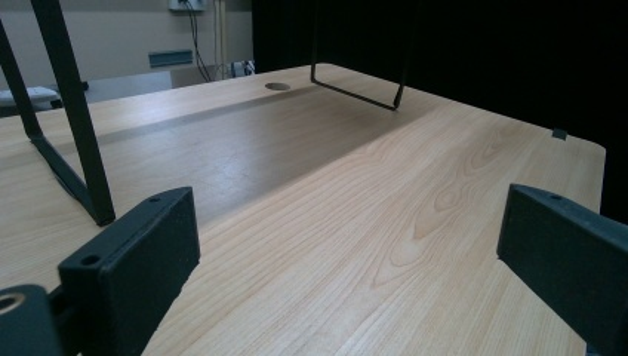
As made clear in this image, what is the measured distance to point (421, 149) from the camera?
1.521ft

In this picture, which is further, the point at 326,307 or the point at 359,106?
the point at 359,106

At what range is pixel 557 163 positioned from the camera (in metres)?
0.47

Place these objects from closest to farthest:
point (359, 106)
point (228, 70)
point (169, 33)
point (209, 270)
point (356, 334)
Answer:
point (356, 334), point (209, 270), point (359, 106), point (169, 33), point (228, 70)

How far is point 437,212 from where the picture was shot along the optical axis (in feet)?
1.09

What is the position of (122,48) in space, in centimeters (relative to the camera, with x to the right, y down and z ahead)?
(-82.2, -56.0, 136.6)

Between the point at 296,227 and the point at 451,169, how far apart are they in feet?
0.78

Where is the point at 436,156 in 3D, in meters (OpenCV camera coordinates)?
(0.170, -0.032, 0.449)

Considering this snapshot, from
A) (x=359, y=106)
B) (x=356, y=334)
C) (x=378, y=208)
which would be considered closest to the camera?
(x=356, y=334)

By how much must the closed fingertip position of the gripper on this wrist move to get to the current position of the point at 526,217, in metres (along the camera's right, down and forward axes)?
(0.050, 0.003, -0.023)

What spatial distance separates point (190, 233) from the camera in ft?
0.28

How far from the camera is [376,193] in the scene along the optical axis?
353mm

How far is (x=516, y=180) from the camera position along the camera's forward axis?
0.41 metres

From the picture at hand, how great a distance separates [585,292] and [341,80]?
0.70m

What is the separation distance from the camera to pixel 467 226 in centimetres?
31.8

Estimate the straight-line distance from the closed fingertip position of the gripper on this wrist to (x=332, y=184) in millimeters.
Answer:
246

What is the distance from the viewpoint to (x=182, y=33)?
1.50m

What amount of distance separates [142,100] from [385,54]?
872 millimetres

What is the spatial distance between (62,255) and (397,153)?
0.38 metres

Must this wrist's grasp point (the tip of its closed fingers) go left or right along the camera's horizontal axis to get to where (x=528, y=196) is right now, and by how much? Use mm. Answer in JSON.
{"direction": "right", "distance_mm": 50}

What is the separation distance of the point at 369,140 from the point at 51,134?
1.351 ft

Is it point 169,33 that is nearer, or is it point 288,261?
point 288,261

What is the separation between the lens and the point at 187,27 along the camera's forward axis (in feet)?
4.91

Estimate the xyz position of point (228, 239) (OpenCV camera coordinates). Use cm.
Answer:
(-7.2, 5.0, 27.0)

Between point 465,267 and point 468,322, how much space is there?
0.06 metres

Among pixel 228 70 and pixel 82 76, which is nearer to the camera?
pixel 82 76

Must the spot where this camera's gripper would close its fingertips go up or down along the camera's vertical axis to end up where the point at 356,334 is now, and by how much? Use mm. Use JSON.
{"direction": "down", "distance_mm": 93}
